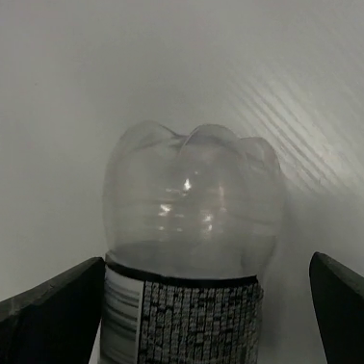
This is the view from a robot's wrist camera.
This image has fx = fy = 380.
1. Check whether the bottle at (186, 298) sits less than 8.6 centimetres away from the jaw tips.
Yes.
